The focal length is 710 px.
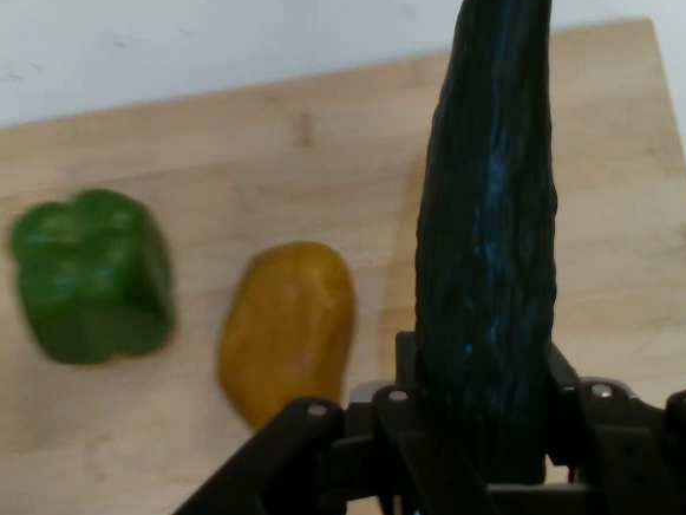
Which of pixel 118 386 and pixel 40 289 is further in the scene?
pixel 118 386

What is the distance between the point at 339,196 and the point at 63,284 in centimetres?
14.9

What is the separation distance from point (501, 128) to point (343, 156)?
266 mm

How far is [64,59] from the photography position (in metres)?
0.455

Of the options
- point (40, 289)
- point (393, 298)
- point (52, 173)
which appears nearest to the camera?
point (40, 289)

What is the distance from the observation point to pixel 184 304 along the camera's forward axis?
1.265ft

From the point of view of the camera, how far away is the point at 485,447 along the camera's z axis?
0.468 feet

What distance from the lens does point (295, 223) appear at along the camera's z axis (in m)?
0.387

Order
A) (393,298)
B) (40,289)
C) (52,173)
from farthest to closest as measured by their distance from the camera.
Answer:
1. (52,173)
2. (393,298)
3. (40,289)

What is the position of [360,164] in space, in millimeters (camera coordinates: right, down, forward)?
(10, -51, 390)

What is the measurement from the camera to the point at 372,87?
1.310ft

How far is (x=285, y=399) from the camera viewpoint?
0.306 meters

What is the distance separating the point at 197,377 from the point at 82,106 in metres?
0.191

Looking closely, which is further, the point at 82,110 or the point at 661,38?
the point at 82,110

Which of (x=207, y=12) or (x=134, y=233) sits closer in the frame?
(x=134, y=233)

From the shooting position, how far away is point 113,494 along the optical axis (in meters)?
0.366

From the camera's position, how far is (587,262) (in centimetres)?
36.1

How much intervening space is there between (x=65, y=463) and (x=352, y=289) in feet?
0.580

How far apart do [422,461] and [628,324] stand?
0.272 meters

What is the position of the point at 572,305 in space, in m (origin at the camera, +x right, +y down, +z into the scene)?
(0.114, 0.024, 0.357)

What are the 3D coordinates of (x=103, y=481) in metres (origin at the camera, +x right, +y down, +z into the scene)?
(-0.122, 0.114, 0.368)

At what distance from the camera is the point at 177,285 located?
0.388 meters

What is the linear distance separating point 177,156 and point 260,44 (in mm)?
89
